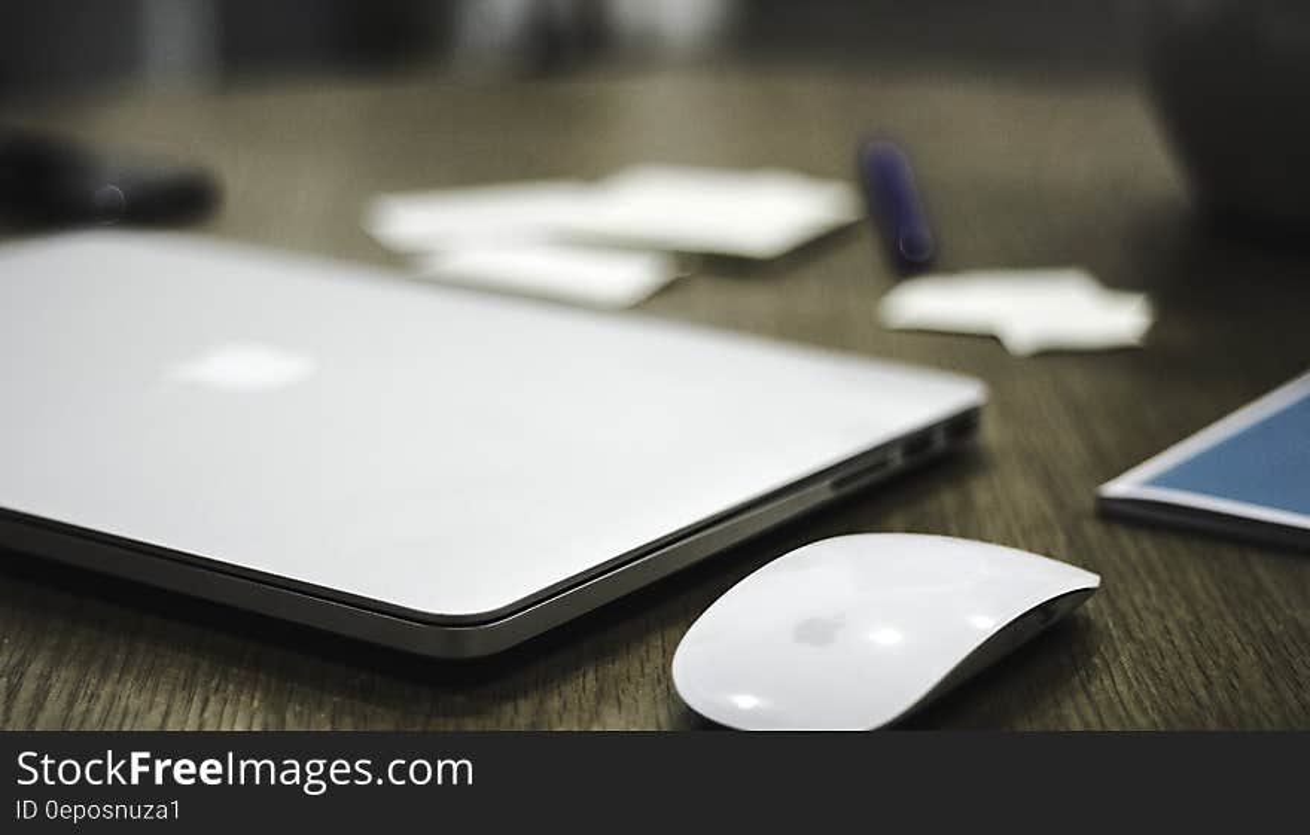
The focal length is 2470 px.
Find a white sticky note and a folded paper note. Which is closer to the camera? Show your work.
White sticky note: pixel (713, 210), depth ≈ 90.6 cm
Folded paper note: pixel (1021, 310), depth ≈ 77.6 cm
Comparison: 77.6 < 90.6
Answer: folded paper note
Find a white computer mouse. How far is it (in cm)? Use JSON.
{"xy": [867, 628], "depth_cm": 50.5}
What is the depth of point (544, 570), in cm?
52.8
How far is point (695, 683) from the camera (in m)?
0.504
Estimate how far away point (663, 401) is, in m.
0.612
